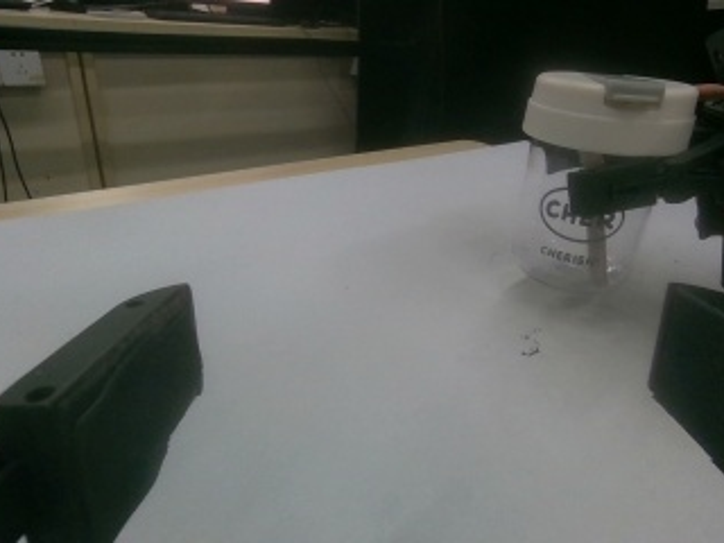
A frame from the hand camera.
How wide must the gripper open to fit around the lid (metres)? Tell me briefly. Answer: Looks like 0.036 metres.
What distance is the lid from the camera at (metres)? Tell me briefly. Answer: Close to 0.229 metres.
